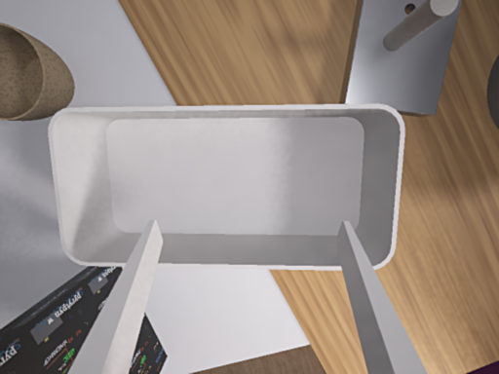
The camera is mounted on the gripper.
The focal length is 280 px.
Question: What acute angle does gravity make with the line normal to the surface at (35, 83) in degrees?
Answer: 0°

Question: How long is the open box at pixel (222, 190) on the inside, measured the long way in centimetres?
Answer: 24 cm

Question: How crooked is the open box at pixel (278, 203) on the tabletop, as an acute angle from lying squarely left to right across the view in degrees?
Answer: 0°

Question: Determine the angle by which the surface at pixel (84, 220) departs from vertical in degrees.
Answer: 0°

